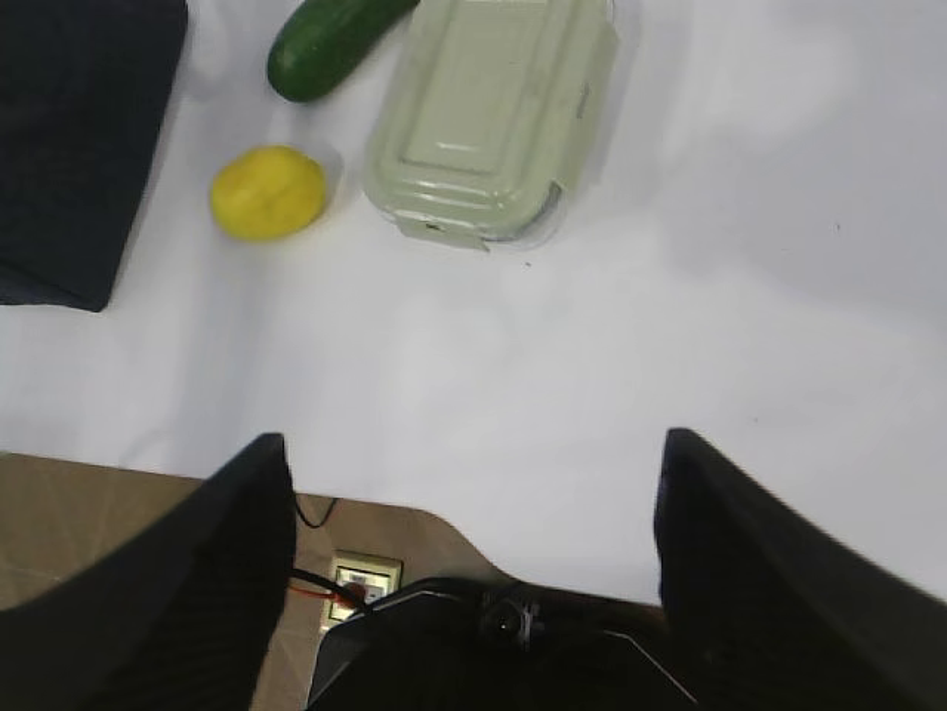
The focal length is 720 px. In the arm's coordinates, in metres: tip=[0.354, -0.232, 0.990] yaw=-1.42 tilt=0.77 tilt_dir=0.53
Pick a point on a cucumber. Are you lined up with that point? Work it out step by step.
Cucumber: at (323, 40)
Going straight down, the gripper lands at: (629, 512)
Gap right in the image: about -0.155 m
Gap up in the image: about 0.267 m
Image right, in the arm's axes = (cos(yaw), sin(yaw)) = (cos(-1.42), sin(-1.42)) = (0.150, -0.989)
Image up, in the arm's axes = (-sin(yaw), cos(yaw)) = (0.989, 0.150)
Move = gap right * image right + gap up * image up = -0.155 * (0.150, -0.989) + 0.267 * (0.989, 0.150) = (0.241, 0.193) m
Goal = tip + move = (0.354, -0.232) + (0.241, 0.193) = (0.595, -0.039) m
Distance to move = sqrt(0.241^2 + 0.193^2) = 0.309 m
Lined up (within 0.02 m)? 0.309 >= 0.02, so no
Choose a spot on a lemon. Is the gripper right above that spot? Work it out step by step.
Lemon: at (268, 193)
Going straight down, the gripper lands at: (629, 512)
Gap right in the image: about -0.179 m
Gap up in the image: about 0.171 m
Image right, in the arm's axes = (cos(yaw), sin(yaw)) = (cos(-1.42), sin(-1.42)) = (0.150, -0.989)
Image up, in the arm's axes = (-sin(yaw), cos(yaw)) = (0.989, 0.150)
Move = gap right * image right + gap up * image up = -0.179 * (0.150, -0.989) + 0.171 * (0.989, 0.150) = (0.142, 0.203) m
Goal = tip + move = (0.354, -0.232) + (0.142, 0.203) = (0.496, -0.029) m
Distance to move = sqrt(0.142^2 + 0.203^2) = 0.248 m
Lined up (within 0.02 m)? 0.248 >= 0.02, so no
